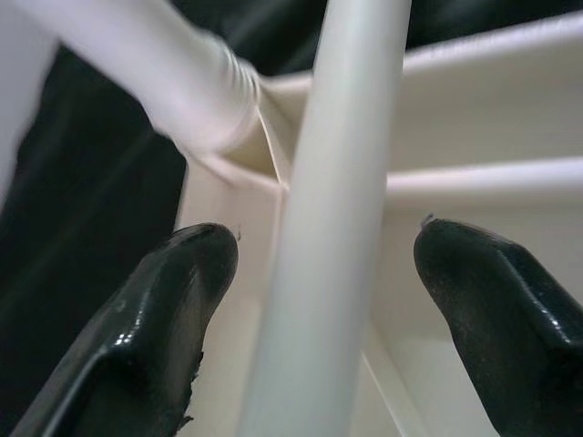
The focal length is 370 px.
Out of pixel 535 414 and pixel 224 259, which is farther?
pixel 224 259

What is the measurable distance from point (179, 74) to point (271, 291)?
0.098 meters

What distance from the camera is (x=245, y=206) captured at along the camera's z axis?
212 millimetres

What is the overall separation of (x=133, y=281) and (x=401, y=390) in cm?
11.5

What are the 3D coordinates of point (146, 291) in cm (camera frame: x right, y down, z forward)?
(-2.5, 1.3, 6.3)

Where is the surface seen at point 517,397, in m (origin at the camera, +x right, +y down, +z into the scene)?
(0.039, 0.031, 0.064)

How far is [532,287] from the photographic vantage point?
62mm

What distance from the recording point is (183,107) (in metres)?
0.158

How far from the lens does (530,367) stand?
2.37 inches

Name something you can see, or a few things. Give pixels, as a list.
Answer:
- leg (327, 228)

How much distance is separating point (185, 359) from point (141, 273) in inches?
0.71

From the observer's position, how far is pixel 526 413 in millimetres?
63

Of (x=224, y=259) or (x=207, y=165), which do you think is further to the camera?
(x=207, y=165)

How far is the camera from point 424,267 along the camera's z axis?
96 millimetres

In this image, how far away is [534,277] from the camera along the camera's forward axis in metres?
0.063

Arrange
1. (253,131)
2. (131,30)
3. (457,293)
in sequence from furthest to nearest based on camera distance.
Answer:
(253,131) → (131,30) → (457,293)

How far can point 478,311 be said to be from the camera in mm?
75
